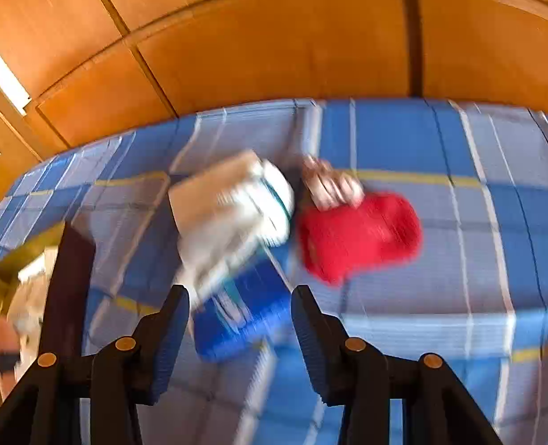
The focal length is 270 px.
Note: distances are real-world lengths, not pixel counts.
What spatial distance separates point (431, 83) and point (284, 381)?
14.42 inches

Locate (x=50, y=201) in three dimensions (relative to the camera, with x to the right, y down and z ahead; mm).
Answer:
(-431, -40, 402)

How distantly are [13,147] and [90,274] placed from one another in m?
1.812

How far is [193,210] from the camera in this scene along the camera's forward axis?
0.779 ft

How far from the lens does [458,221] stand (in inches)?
7.45

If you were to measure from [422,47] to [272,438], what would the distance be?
1.327 feet

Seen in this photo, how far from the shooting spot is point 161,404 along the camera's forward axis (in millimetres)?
159

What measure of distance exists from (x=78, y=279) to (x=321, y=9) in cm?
40.7

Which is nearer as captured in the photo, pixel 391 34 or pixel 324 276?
pixel 324 276

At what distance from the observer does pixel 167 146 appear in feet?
1.137

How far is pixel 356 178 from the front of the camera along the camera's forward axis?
236 millimetres

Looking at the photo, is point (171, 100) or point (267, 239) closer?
point (267, 239)

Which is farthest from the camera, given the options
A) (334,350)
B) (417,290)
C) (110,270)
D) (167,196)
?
(167,196)

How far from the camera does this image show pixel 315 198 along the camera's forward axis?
0.189m

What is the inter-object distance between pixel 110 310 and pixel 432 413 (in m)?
0.257

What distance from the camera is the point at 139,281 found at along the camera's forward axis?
0.226 metres

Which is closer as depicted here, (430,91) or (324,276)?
(324,276)

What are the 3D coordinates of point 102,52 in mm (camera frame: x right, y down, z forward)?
(-272, -282, 319)

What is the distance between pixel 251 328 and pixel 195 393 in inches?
2.78

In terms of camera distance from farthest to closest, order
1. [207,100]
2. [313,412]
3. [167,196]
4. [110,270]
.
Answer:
1. [207,100]
2. [167,196]
3. [110,270]
4. [313,412]

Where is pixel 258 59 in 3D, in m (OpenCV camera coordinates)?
(-0.015, -0.214, 0.316)

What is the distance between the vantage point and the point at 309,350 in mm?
87

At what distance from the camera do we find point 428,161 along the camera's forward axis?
227 mm
